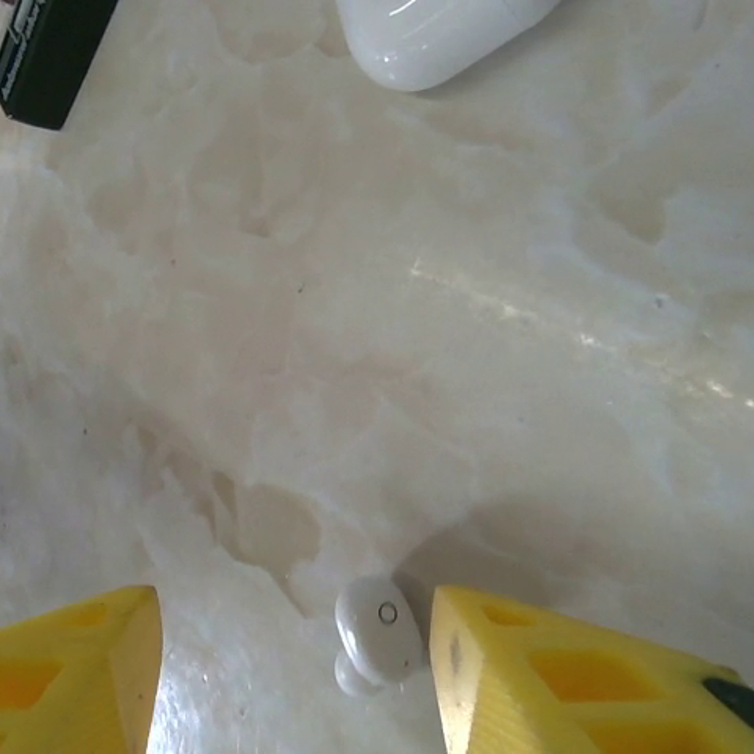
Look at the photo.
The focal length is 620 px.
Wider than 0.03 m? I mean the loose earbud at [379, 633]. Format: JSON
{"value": false}
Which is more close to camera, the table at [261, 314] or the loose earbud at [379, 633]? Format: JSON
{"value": "loose earbud"}
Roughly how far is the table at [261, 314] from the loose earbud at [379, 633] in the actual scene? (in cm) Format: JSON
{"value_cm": 8}
